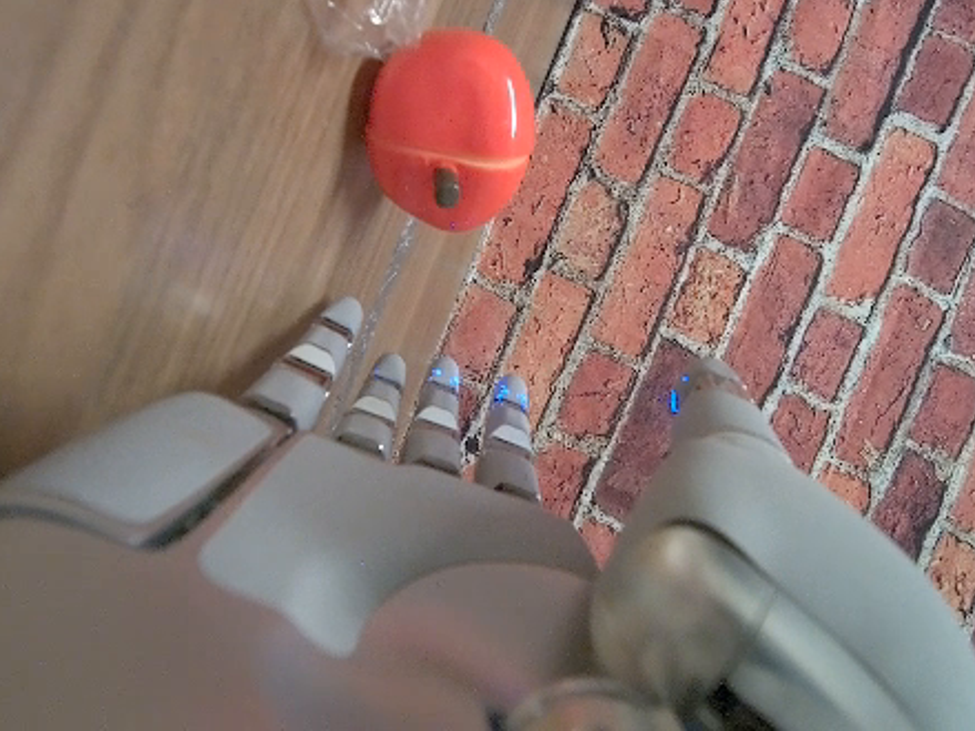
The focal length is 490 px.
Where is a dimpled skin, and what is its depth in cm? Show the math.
Pixel: (450, 109)
Opposite edges: (366, 129), (532, 129)
Span in pixels = 532 - 366 = 166 px
True span ≈ 5.3 cm
Depth = focal length · true span / span in pixels = 490 · 5.3 / 166 = 15.6 cm
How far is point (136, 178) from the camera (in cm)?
9.0
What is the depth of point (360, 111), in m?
0.162
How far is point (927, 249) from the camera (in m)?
0.520
